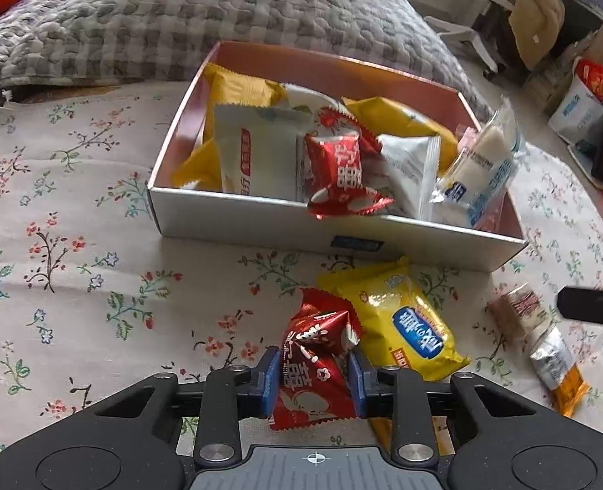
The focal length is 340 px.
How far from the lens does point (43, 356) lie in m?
0.15

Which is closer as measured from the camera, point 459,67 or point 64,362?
point 64,362

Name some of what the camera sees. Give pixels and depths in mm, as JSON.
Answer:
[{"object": "floral tablecloth", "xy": [67, 249], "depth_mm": 184}, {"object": "blue oval label", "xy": [396, 317], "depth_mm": 178}]

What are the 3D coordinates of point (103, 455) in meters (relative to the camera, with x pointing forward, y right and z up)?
(0.051, -0.041, -0.041)

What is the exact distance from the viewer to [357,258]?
8.84 inches

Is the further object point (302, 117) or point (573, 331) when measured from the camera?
point (573, 331)

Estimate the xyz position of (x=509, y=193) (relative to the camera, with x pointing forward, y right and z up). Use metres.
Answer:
(0.227, 0.161, 0.043)

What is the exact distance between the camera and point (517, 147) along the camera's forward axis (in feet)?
0.66

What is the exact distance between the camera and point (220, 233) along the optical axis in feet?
0.66

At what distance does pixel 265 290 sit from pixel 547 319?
230 mm

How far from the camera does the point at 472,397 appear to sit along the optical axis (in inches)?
2.92

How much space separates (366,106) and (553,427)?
264 millimetres

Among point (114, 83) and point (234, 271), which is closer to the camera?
point (234, 271)

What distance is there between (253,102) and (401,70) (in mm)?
188

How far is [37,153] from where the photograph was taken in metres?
0.21

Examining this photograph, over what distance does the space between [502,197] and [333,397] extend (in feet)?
0.62

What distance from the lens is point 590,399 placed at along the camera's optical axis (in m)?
0.20

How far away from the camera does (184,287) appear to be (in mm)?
190
